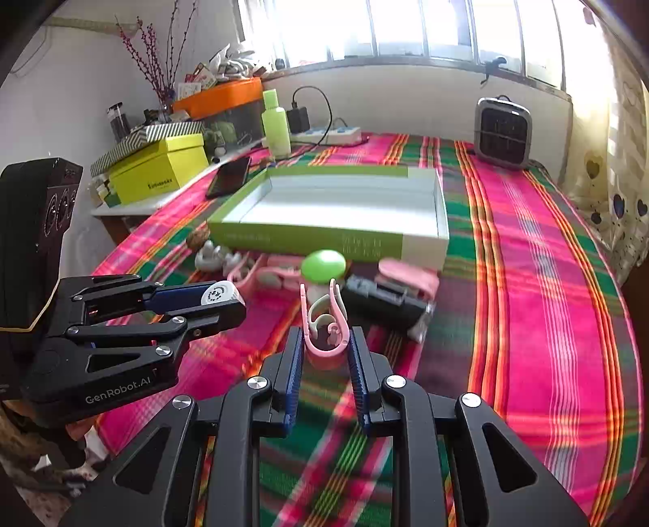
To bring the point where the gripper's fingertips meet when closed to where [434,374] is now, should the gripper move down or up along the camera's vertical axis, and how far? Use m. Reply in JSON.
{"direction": "down", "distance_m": 0.028}

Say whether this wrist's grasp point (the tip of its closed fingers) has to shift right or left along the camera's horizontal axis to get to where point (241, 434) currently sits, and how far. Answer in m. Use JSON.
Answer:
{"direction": "left", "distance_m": 0.023}

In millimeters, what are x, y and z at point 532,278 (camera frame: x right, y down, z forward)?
(194, 6, 170)

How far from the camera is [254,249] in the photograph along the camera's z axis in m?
0.256

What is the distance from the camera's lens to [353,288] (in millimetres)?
175

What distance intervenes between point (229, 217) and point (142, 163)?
1.343ft

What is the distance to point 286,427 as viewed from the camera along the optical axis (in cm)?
6.5

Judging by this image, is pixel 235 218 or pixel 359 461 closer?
pixel 359 461

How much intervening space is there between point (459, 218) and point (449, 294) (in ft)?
0.388

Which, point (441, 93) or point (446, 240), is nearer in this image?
point (446, 240)

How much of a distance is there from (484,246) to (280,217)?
0.763ft

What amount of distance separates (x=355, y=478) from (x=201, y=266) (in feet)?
0.720

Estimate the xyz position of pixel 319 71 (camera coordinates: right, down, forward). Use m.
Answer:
(-0.009, -0.587, 0.554)

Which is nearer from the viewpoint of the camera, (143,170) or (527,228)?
(527,228)

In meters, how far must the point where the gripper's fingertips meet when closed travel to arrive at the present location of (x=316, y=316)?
0.014

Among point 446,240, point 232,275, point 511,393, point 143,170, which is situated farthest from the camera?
point 143,170

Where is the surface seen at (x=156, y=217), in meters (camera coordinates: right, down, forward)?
(-0.316, -0.105, 0.392)

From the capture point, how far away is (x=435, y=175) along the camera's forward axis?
270 millimetres

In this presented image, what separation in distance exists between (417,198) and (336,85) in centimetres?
53.7

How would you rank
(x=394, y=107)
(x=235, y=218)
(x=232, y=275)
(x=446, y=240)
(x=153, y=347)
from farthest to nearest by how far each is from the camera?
(x=394, y=107) → (x=235, y=218) → (x=232, y=275) → (x=446, y=240) → (x=153, y=347)

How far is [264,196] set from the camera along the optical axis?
13.64 inches

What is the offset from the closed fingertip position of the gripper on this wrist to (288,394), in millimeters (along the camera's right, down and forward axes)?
(-12, 3, -55)

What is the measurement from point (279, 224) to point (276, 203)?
11.6 centimetres

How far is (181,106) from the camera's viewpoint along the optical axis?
551 mm

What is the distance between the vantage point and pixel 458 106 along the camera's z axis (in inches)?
18.82

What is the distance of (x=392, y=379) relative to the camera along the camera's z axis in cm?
7.8

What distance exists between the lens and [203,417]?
2.48 inches
